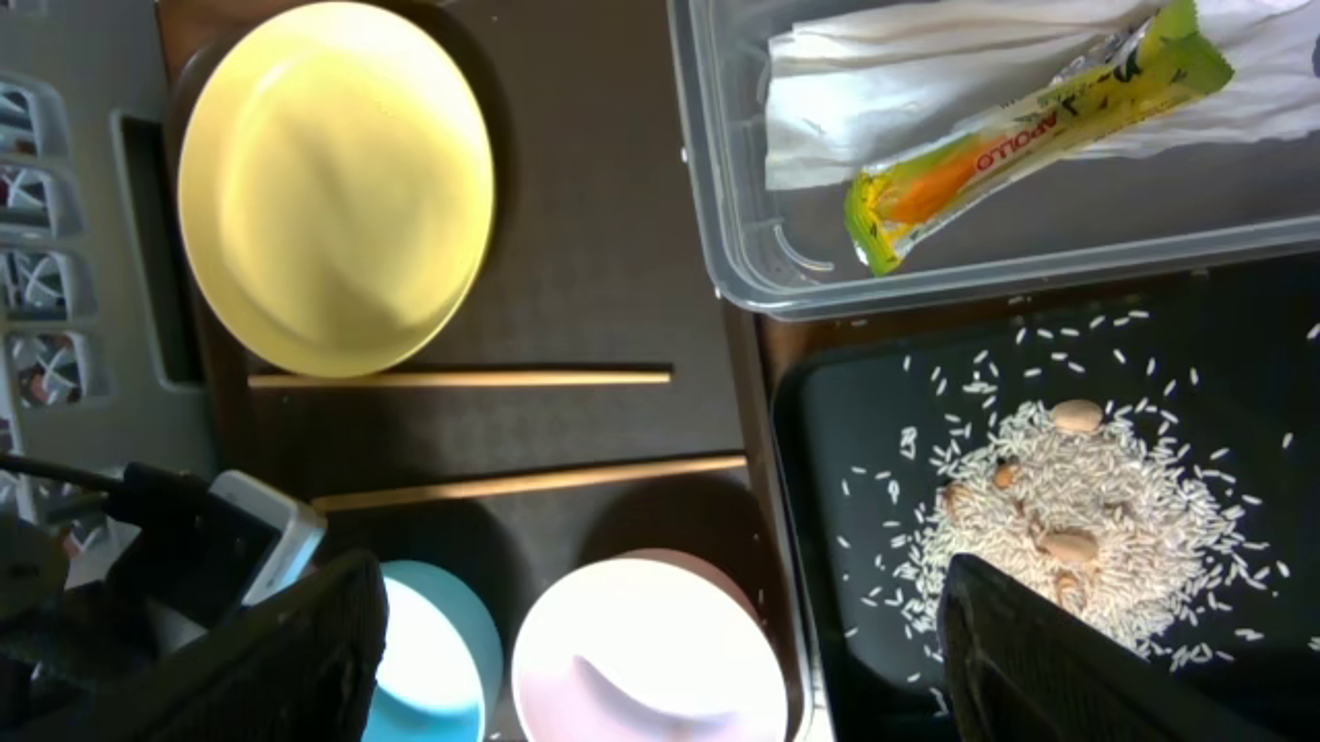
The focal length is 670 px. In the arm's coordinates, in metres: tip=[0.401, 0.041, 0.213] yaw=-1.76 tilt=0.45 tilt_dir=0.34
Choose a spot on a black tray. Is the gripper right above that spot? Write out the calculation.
Black tray: pixel (1234, 316)
Spot straight below the gripper: (767, 425)
Offset right in the image ≈ 0.181 m
Offset up in the image ≈ 0.050 m
Image right, in the arm's axes = (cos(yaw), sin(yaw)) = (cos(-1.76), sin(-1.76)) = (-0.188, -0.982)
Image up, in the arm's axes = (-sin(yaw), cos(yaw)) = (0.982, -0.188)
Move = offset right × image right + offset up × image up = 0.181 × (-0.188, -0.982) + 0.050 × (0.982, -0.188) = (0.015, -0.187) m
Goal = tip + move = (0.401, 0.041) + (0.015, -0.187) = (0.416, -0.146) m
Length of the move = √(0.015² + (-0.187)²) = 0.188 m
Lined up (within 0.02 m)? 0.188 ≥ 0.02, so no
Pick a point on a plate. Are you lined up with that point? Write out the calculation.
Plate: pixel (337, 167)
Spot straight below the gripper: (767, 425)
Offset right in the image ≈ -0.225 m
Offset up in the image ≈ 0.127 m
Image right, in the arm's axes = (cos(yaw), sin(yaw)) = (cos(-1.76), sin(-1.76)) = (-0.188, -0.982)
Image up, in the arm's axes = (-sin(yaw), cos(yaw)) = (0.982, -0.188)
Move = offset right × image right + offset up × image up = -0.225 × (-0.188, -0.982) + 0.127 × (0.982, -0.188) = (0.167, 0.197) m
Goal = tip + move = (0.401, 0.041) + (0.167, 0.197) = (0.568, 0.238) m
Length of the move = √(0.167² + 0.197²) = 0.258 m
Lined up (within 0.02 m)? 0.258 ≥ 0.02, so no
